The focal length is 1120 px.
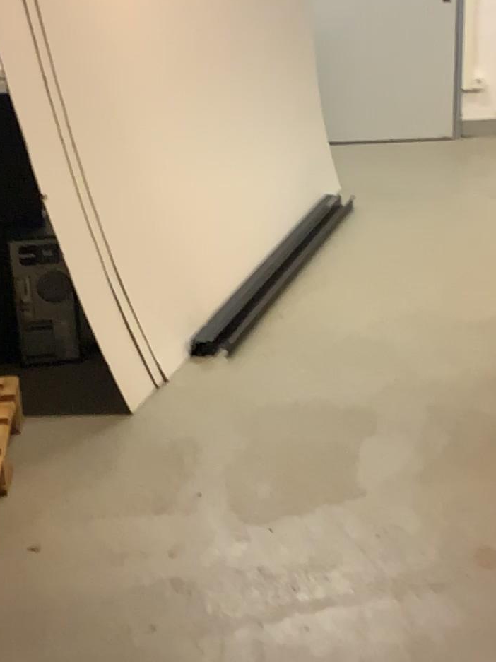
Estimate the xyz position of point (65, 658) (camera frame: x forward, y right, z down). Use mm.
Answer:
(2364, -377, 674)

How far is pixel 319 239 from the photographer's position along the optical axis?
494 cm

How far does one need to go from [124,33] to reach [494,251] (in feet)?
6.08

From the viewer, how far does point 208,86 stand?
4.47 metres

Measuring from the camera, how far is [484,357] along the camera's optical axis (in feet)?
12.2

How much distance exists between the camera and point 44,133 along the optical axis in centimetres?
330

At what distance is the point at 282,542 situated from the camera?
8.98 ft

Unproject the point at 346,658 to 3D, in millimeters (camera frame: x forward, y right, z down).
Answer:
(2336, 199, 661)

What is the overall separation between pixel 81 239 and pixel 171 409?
0.59m

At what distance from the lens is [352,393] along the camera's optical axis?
3.51 metres

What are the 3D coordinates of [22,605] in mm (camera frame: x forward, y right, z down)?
(2537, -500, 609)

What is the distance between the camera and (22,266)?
12.4 feet

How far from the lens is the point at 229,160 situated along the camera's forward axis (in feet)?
15.0

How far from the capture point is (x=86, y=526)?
9.31ft
